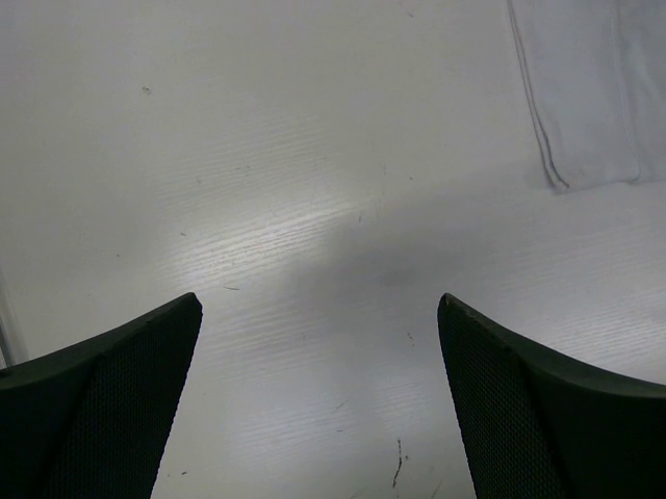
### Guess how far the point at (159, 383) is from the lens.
It's roughly 4.5 inches from the lens.

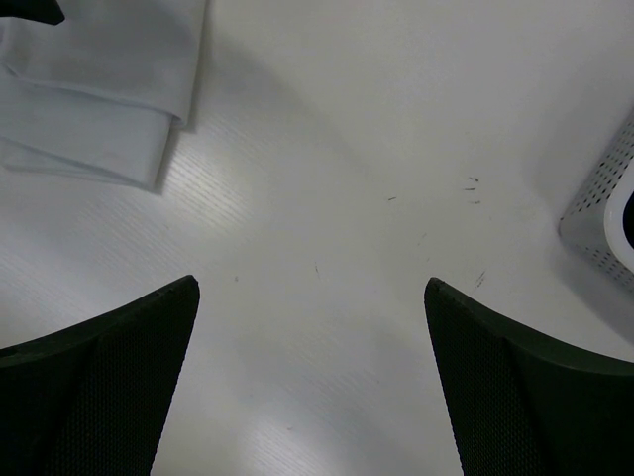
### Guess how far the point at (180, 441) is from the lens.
It's roughly 12.9 inches from the lens.

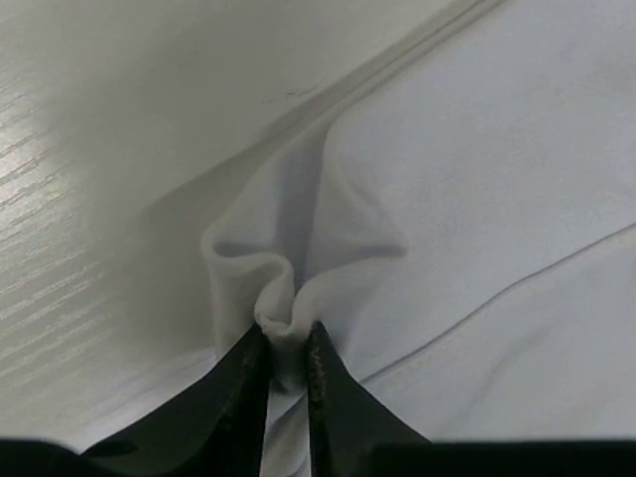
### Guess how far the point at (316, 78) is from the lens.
It's roughly 5.2 inches from the lens.

